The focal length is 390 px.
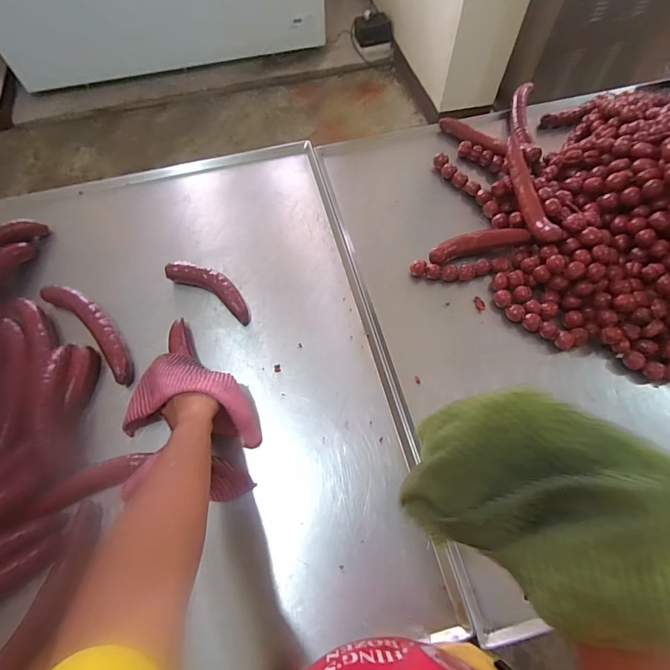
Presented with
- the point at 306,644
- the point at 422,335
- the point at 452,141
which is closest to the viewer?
the point at 306,644

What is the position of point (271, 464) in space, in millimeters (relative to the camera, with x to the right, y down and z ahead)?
(-112, 230, 690)

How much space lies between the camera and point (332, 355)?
2.500 ft

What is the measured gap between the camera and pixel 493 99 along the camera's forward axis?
7.195 feet

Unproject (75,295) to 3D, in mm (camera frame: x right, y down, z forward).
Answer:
(-534, -82, 800)

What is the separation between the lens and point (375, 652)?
387 millimetres

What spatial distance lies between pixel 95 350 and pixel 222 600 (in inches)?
20.31

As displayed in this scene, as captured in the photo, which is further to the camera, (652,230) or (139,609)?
(652,230)

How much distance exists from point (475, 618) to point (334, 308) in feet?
1.858

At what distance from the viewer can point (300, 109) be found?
251.5 cm

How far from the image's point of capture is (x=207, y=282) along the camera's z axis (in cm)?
81.5

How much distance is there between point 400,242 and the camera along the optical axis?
90.4 centimetres

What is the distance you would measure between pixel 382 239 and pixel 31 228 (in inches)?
32.41

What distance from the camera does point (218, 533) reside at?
610 millimetres

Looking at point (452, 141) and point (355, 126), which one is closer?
point (452, 141)

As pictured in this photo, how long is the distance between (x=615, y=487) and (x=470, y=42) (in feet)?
7.620

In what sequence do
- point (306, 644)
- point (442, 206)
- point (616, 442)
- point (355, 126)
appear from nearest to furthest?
point (616, 442) < point (306, 644) < point (442, 206) < point (355, 126)

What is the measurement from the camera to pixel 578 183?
2.786 feet

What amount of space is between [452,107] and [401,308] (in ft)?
6.244

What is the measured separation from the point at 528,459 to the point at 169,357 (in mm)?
613

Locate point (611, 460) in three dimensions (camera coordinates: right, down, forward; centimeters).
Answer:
(20.9, 9.5, 29.5)

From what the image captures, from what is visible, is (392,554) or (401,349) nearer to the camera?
(392,554)

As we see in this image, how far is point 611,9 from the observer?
1.767 meters
